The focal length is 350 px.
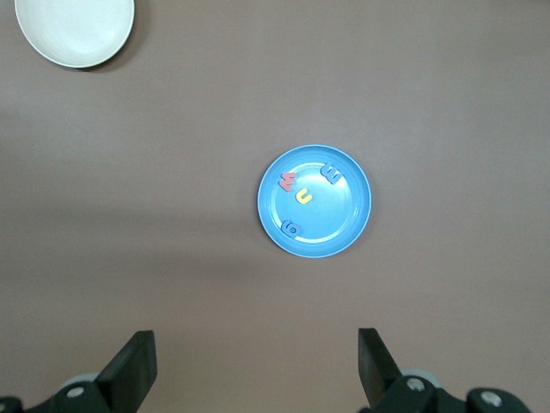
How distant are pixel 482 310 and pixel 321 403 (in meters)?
0.350

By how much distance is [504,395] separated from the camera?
9.3 centimetres

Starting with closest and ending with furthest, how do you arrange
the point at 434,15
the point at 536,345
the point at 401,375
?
the point at 401,375 → the point at 434,15 → the point at 536,345

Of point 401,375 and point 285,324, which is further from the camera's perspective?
point 285,324

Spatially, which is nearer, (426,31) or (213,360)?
(426,31)

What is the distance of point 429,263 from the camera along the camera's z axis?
2.047 feet

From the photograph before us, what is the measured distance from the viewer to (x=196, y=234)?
63.1 cm

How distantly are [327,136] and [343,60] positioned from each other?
0.134 metres

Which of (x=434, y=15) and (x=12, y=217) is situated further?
(x=12, y=217)

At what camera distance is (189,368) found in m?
0.649

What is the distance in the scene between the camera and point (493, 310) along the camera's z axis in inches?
24.72

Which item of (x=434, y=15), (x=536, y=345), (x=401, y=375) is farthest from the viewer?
(x=536, y=345)

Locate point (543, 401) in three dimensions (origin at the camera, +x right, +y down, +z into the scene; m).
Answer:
(0.508, 0.370, 0.638)

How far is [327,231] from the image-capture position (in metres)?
0.618

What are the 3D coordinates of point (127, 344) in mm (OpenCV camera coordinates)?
(-58, 54, 134)

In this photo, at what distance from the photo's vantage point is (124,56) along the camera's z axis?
60.7 centimetres

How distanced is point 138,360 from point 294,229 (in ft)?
1.624

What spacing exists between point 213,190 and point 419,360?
0.499 meters

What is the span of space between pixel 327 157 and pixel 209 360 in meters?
0.434

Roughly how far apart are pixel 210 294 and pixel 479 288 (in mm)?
498

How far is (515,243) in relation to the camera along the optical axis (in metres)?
0.617

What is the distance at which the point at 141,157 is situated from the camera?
621 mm

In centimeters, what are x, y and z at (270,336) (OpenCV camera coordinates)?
(-0.7, 24.2, 64.2)
